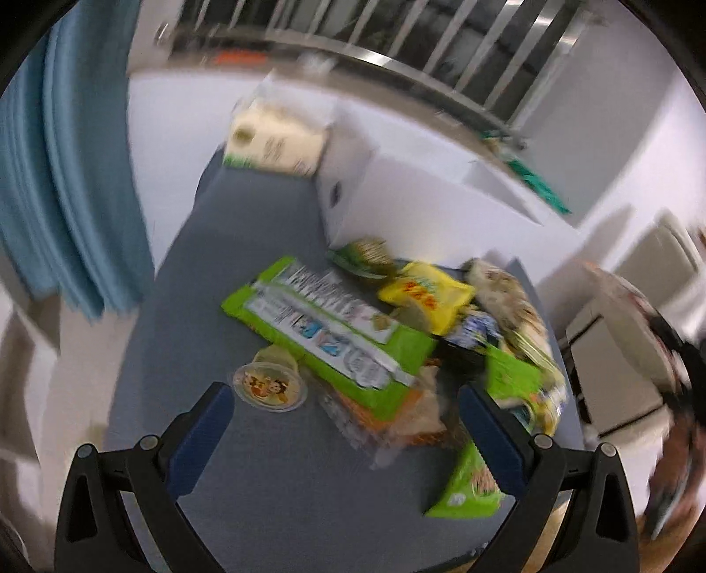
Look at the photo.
(1) Depth-wise, which is further back, the point at (227, 307) or the point at (368, 218)?
Solution: the point at (368, 218)
(2) Depth-wise, which is further back, the point at (242, 200) or the white open box at (353, 194)?
Solution: the point at (242, 200)
(3) Depth-wise, which is further back, the point at (512, 370) or the point at (498, 121)?
Solution: the point at (498, 121)
(4) In this picture, how far from the camera is the point at (252, 144) (centimeters)?
Solution: 29.0 centimetres
(5) I want to know how far the point at (255, 131) is from the camera. Report lengths in centimeters.
Solution: 27.7 centimetres
